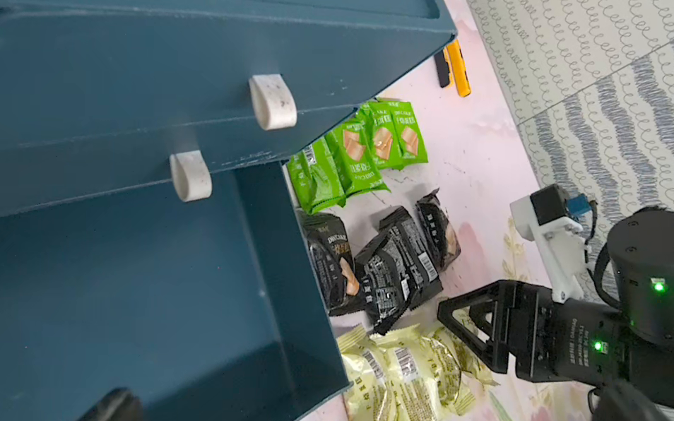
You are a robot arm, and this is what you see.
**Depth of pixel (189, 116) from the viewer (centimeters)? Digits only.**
19.3

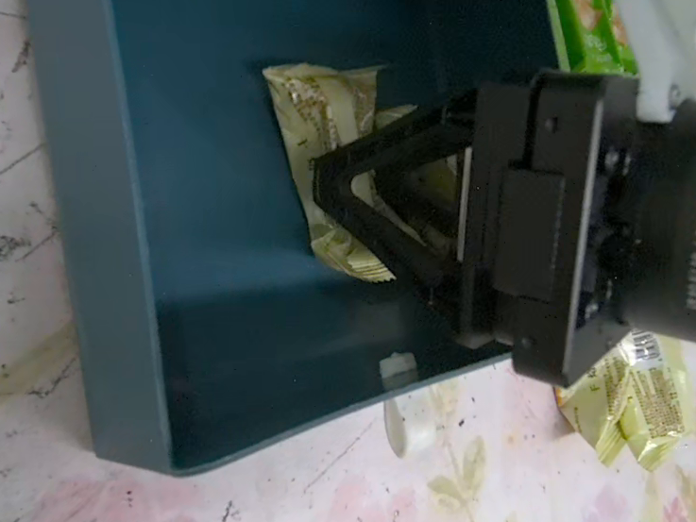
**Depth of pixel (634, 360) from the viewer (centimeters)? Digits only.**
32.8

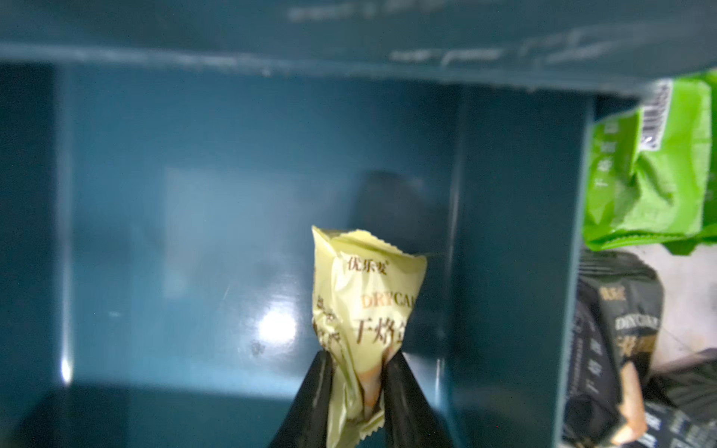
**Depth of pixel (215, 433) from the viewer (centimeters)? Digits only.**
11.9

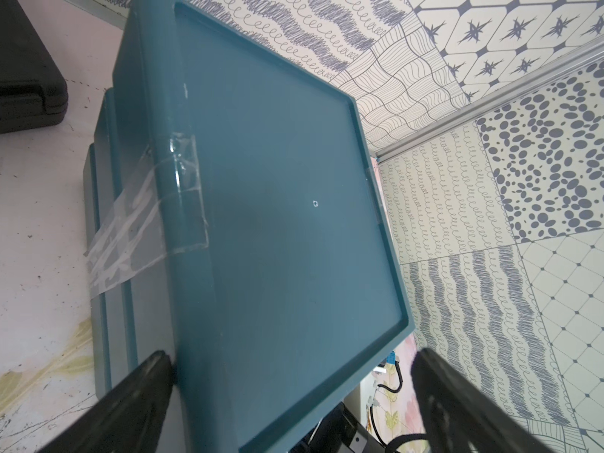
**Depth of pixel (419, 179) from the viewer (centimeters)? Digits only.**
78.9

